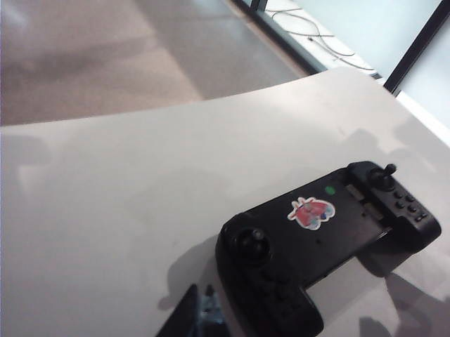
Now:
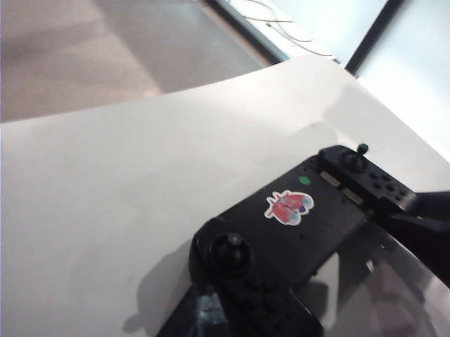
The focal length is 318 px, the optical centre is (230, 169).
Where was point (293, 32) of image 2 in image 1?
[335, 46]
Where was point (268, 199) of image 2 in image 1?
[293, 203]
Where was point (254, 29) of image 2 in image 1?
[295, 43]
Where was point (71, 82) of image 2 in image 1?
[123, 92]
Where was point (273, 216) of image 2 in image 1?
[295, 219]
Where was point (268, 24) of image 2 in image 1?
[311, 39]
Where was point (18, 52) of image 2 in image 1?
[79, 63]
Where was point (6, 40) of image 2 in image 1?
[69, 52]
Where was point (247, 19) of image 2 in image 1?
[290, 33]
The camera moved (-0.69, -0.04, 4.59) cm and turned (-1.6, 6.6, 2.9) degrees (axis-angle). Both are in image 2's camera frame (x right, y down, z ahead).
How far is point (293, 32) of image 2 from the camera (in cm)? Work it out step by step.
Match in image 1: (335, 46)
Lens distortion: small
With the camera's turn undone = (335, 46) rotated by (1.6, -6.6, -2.9) degrees = (290, 35)
Disparity in x = 290 − 293 = -3 px, too small to triangulate
Depth ≈ 195.5 cm
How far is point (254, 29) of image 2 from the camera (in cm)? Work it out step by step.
Match in image 1: (295, 43)
Lens distortion: small
With the camera's turn undone = (295, 43) rotated by (1.6, -6.6, -2.9) degrees = (251, 32)
Disparity in x = 251 − 254 = -3 px, too small to triangulate
Depth ≈ 184.3 cm
